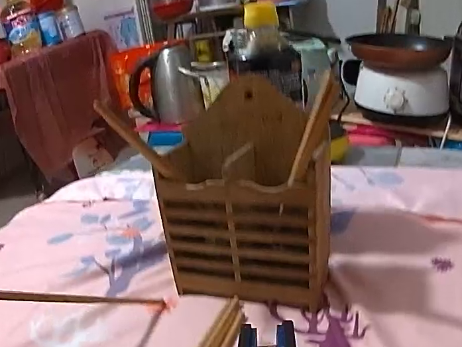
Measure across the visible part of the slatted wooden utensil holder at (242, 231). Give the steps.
True size ≈ 20.2 cm
Opposite edges: (241, 77), (241, 298)
Size in the image = 298 - 77 = 221 px
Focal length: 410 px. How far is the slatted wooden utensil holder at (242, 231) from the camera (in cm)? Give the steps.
Depth = focal length × true size / size in the image = 410 × 20.2 / 221 = 37.5 cm
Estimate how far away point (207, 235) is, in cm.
36.0
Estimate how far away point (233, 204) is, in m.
0.336
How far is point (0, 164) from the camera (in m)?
2.197
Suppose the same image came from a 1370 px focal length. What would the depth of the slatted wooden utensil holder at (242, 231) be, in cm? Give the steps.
Depth = focal length × true size / size in the image = 1370 × 20.2 / 221 = 125.2 cm
